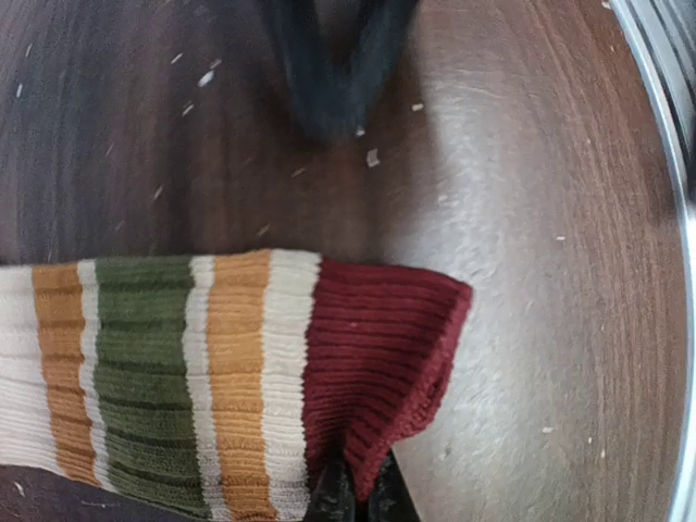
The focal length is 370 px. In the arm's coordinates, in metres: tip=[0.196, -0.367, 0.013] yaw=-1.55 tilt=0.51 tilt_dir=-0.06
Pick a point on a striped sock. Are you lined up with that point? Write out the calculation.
Striped sock: pixel (194, 386)
Where the gripper would land: (360, 453)
Gap right in the picture ~ -0.046 m
Gap up in the picture ~ 0.022 m
Picture right, in the arm's axes = (cos(yaw), sin(yaw)) = (cos(-1.55), sin(-1.55)) = (0.021, -1.000)
Picture up, in the arm's axes = (-sin(yaw), cos(yaw)) = (1.000, 0.021)
Move = gap right * picture right + gap up * picture up = -0.046 * (0.021, -1.000) + 0.022 * (1.000, 0.021) = (0.021, 0.046) m
Goal = tip + move = (0.196, -0.367) + (0.021, 0.046) = (0.217, -0.321) m
Length of the move = sqrt(0.021**2 + 0.046**2) = 0.051 m
Lined up (within 0.02 m)? 0.051 >= 0.02, so no
